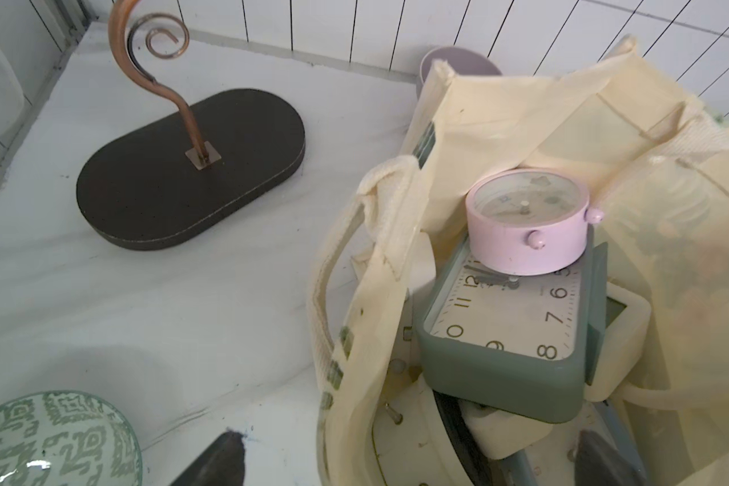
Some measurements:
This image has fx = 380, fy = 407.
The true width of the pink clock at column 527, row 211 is 0.082 m.
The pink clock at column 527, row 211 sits 0.250 m from the camera.
